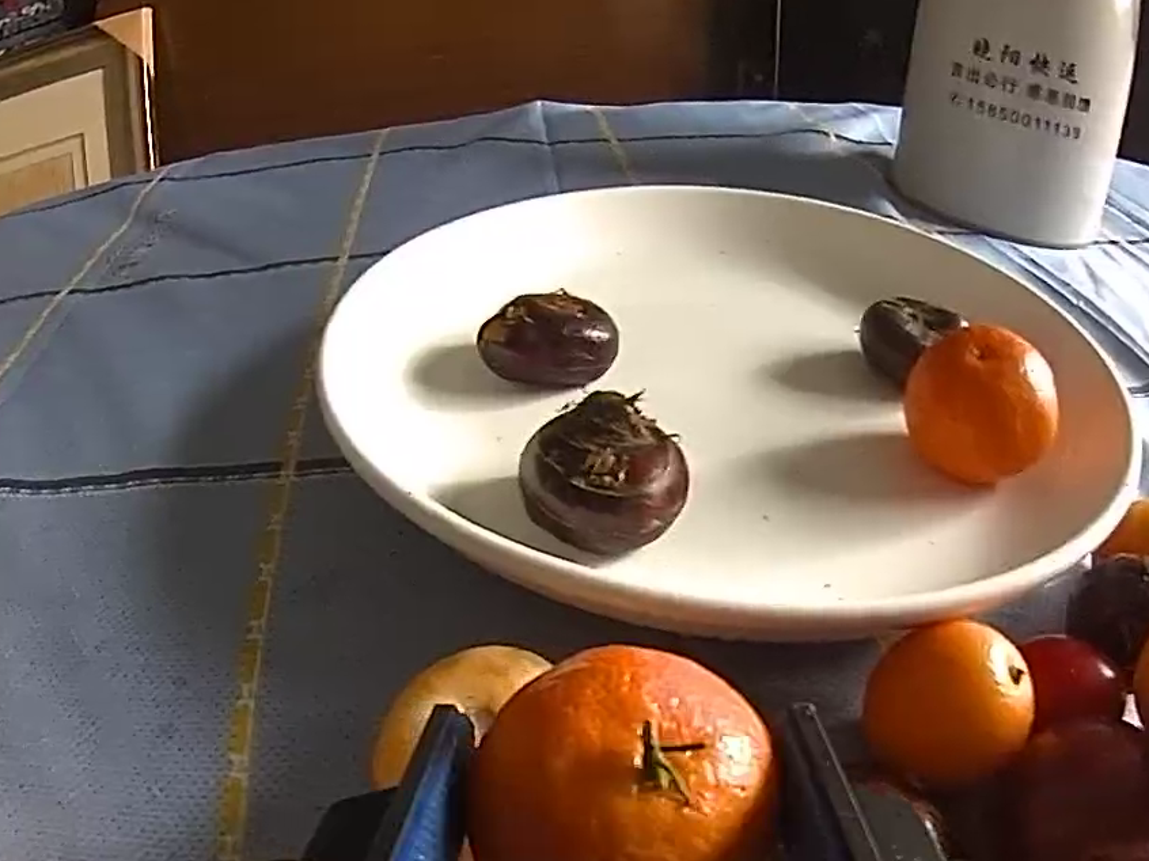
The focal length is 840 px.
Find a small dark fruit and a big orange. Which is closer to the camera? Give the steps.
Small dark fruit: pixel (552, 336), depth ≈ 25.9 cm
Big orange: pixel (619, 789), depth ≈ 9.7 cm
Depths: 9.7 < 25.9
Answer: big orange
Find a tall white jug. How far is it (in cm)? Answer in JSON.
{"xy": [1027, 4], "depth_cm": 34.7}
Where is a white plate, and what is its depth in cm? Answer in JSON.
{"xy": [816, 526], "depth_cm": 21.9}
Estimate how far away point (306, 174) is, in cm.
46.6
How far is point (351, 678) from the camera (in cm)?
19.0
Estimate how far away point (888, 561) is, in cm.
20.9
